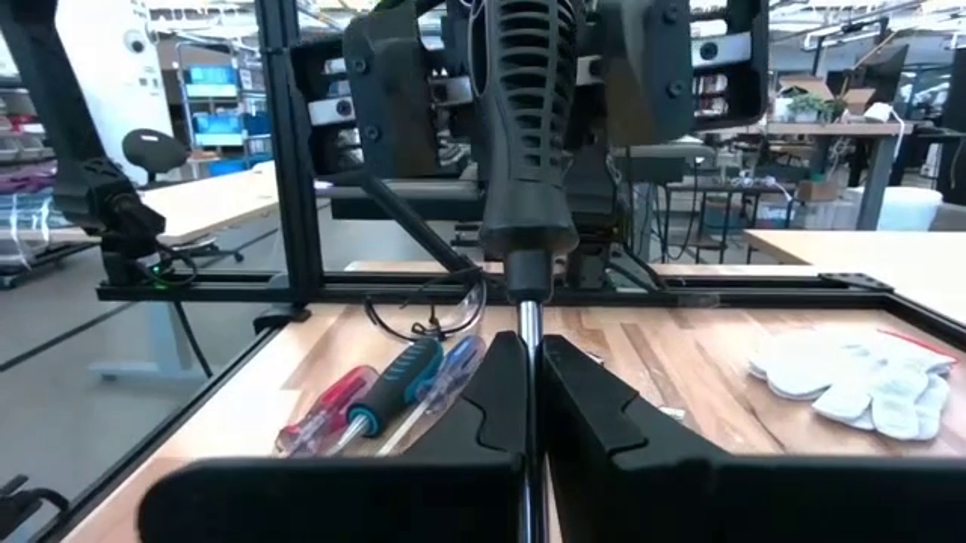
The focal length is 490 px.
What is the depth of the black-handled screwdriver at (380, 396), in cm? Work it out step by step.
Physical size ~ 2.9 cm
Edge pixels: (371, 387), (398, 413)
Apparent size = sqrt((398 - 371)**2 + (413 - 387)**2) = 37 px
Distance = focal length * physical size / apparent size = 490 * 2.9 / 37 = 38.4 cm
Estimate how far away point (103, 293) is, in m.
0.631
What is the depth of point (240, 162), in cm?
424.6
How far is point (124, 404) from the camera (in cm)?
179.7
